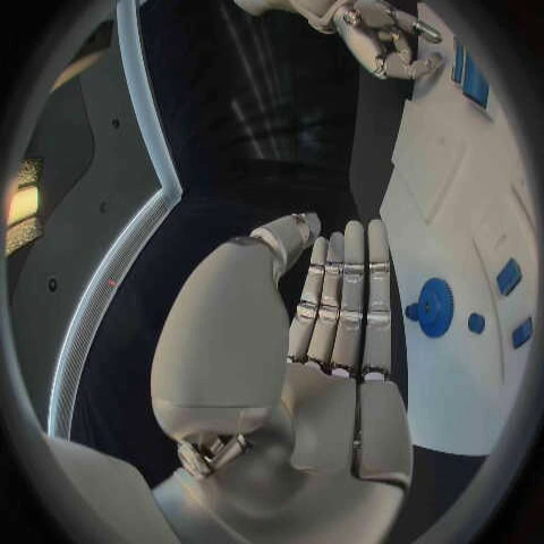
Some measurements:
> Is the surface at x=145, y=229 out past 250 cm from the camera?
no
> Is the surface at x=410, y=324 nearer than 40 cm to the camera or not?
yes
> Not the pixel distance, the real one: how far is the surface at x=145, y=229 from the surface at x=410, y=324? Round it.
My estimate is 166 cm.
